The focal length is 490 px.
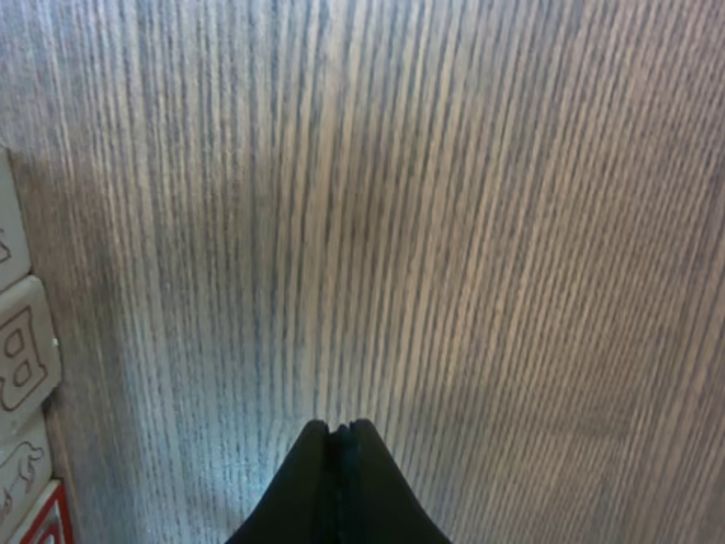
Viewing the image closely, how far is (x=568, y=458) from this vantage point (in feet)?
0.47

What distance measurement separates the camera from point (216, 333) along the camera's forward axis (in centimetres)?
12.1

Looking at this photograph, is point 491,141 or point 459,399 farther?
point 459,399

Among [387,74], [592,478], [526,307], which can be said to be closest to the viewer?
[387,74]

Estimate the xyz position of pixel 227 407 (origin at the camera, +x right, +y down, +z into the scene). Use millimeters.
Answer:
(-36, 36, 129)

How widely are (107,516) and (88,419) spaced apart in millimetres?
34

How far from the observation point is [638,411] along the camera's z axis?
140mm

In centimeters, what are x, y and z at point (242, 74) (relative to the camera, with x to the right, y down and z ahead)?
(-2.5, -4.1, 10.1)

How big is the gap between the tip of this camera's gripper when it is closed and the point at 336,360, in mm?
33

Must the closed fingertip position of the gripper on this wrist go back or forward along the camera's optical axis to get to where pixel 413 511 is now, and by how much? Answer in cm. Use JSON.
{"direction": "back", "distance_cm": 3.4}

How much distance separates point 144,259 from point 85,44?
1.83 inches

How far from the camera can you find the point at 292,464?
7.3 cm

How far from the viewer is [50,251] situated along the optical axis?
111mm

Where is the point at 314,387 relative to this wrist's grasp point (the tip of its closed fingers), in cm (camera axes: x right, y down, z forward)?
(-0.8, -0.4, 3.4)

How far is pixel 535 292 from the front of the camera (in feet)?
0.41

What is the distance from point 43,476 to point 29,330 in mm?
47

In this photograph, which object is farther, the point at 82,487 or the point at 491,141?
the point at 82,487

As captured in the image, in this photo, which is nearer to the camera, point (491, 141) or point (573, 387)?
point (491, 141)

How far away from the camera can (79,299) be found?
0.12 m

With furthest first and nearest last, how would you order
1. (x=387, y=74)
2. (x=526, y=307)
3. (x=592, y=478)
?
(x=592, y=478), (x=526, y=307), (x=387, y=74)

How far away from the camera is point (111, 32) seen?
0.10 metres

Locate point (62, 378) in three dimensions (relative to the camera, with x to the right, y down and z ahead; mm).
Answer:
(-77, 27, 122)

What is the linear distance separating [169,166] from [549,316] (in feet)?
0.32

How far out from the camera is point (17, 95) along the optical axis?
99 millimetres

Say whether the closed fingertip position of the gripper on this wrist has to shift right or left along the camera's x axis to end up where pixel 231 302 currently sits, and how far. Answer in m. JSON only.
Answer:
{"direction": "left", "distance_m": 0.027}

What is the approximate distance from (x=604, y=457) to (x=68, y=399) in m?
0.15

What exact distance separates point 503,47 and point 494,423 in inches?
3.77
